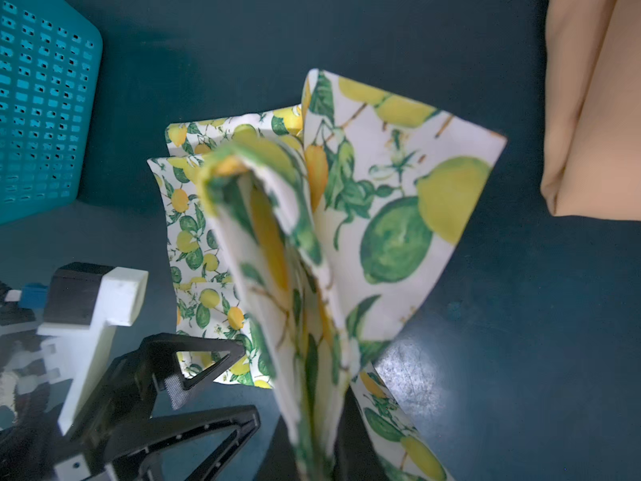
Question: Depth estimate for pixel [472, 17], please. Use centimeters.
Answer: Around 19.5 centimeters

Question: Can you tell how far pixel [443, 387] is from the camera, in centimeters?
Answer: Around 23.6 centimeters

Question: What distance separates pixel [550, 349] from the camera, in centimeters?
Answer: Around 20.9 centimeters

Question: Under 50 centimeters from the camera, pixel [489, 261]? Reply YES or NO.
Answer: YES

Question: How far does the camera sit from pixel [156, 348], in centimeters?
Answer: Around 23.7 centimeters

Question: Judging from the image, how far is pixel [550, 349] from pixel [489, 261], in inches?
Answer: Around 3.0 inches

